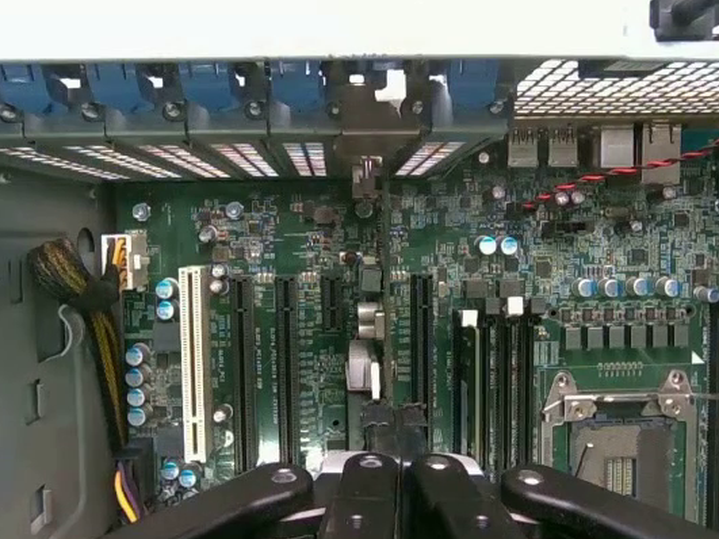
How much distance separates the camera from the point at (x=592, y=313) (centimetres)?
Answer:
24.9cm
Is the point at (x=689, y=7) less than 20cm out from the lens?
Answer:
Yes
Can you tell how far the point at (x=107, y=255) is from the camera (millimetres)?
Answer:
211mm
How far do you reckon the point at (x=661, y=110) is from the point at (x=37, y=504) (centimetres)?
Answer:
27.0cm
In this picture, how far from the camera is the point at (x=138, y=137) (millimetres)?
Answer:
134mm
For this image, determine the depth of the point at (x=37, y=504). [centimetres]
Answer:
18.5cm
